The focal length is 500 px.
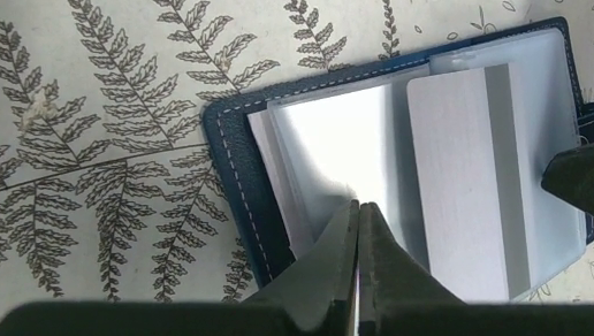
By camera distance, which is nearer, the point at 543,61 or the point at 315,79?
the point at 315,79

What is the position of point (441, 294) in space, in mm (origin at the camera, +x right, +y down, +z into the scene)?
(24, 21, 79)

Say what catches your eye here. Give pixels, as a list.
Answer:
- glossy clear sleeve [337,146]

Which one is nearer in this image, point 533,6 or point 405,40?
point 405,40

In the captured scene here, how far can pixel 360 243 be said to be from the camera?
0.357 ft

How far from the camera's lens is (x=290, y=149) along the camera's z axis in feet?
0.466

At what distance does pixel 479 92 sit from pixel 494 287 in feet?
0.228

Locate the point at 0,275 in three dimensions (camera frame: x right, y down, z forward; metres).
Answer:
(-0.064, 0.023, 0.119)

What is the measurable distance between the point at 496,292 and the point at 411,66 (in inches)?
3.40

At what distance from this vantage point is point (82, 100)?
0.401 ft

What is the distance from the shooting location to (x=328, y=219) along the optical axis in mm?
149

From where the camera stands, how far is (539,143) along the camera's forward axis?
175 millimetres

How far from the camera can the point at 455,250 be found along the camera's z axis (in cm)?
16.0

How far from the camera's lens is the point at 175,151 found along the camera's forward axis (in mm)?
132

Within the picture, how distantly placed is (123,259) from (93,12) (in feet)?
0.196

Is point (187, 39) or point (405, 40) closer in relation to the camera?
point (187, 39)

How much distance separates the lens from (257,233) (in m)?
0.141

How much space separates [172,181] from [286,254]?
0.038 meters
